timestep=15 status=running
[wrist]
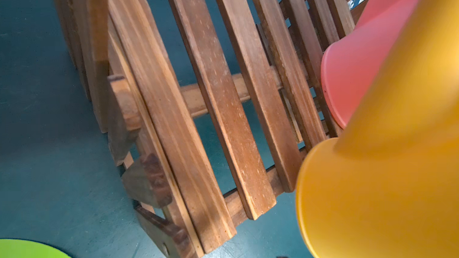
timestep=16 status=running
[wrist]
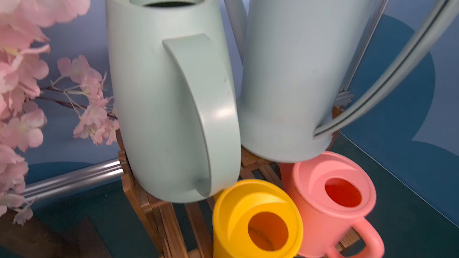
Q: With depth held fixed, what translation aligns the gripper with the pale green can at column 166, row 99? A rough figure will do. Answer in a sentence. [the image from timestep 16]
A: In its own frame, the gripper should go toward the pale green can at column 166, row 99 by 0.04m left and 0.05m up.
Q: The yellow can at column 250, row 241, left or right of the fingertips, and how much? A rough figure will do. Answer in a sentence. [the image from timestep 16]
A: The left/right displacement of the yellow can at column 250, row 241 relative to the tool tip is 0.03m right.
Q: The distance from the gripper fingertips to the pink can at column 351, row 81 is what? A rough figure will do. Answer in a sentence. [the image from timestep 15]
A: The distance from the fingertips to the pink can at column 351, row 81 is 0.17m.
